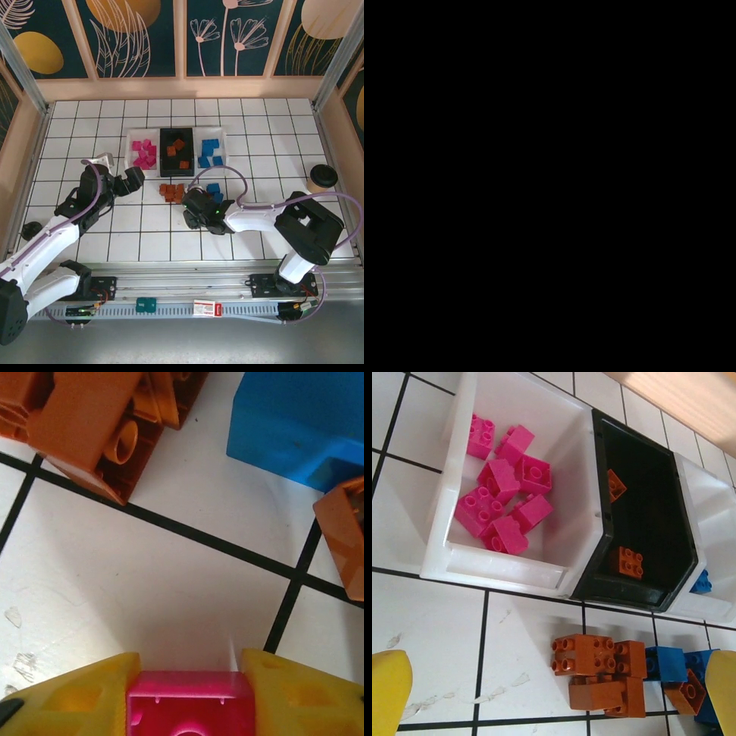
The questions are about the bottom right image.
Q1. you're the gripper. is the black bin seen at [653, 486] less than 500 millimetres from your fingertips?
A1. yes

